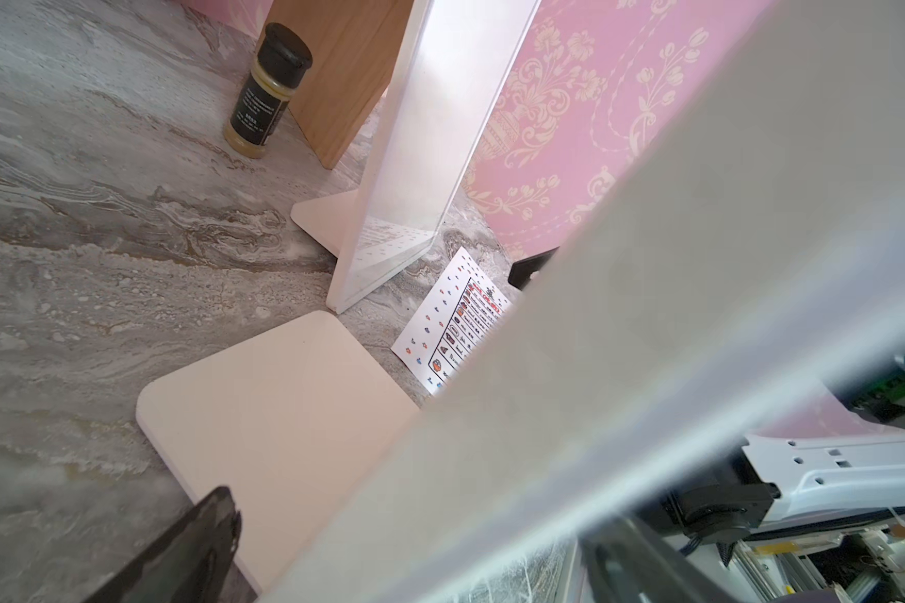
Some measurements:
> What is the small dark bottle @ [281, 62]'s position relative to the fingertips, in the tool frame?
left by 0.104 meters, up by 0.125 meters, forward by 0.280 meters
